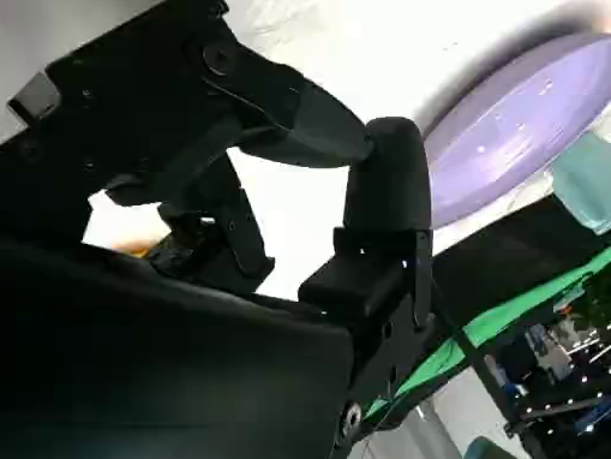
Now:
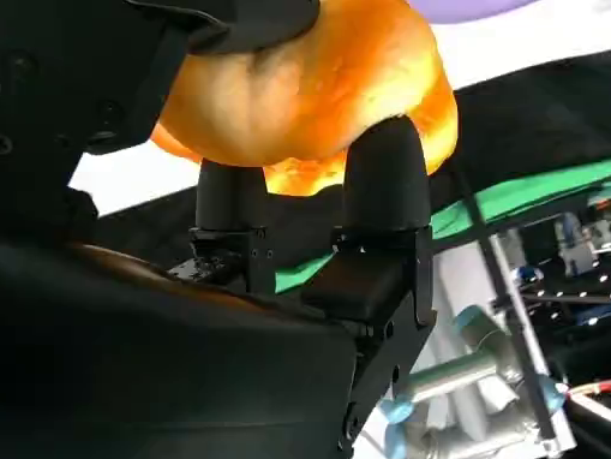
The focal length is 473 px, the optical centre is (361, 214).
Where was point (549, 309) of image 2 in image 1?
[543, 425]
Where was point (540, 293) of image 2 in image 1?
[529, 410]
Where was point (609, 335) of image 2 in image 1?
[610, 441]
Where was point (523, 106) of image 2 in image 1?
[482, 245]
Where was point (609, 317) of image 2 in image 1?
[603, 420]
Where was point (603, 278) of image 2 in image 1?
[583, 379]
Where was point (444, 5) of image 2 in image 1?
[443, 211]
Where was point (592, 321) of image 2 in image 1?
[589, 428]
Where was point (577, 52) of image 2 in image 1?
[521, 205]
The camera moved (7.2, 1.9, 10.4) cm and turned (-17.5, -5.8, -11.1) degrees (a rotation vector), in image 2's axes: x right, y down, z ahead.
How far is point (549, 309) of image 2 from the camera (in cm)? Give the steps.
Same point in image 1: (543, 425)
Lens distortion: small
Corrected for the turn = (543, 425) rotated by (17.5, 5.8, 11.1) degrees = (551, 307)
Parallax in x = 551 - 549 = 2 px, too small to triangulate
Depth by eye: about 499.5 cm
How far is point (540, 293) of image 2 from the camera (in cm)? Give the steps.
Same point in image 1: (529, 410)
Lens distortion: small
Corrected for the turn = (529, 410) rotated by (17.5, 5.8, 11.1) degrees = (542, 291)
Parallax in x = 542 - 540 = 2 px, too small to triangulate
Depth by eye: about 502.0 cm
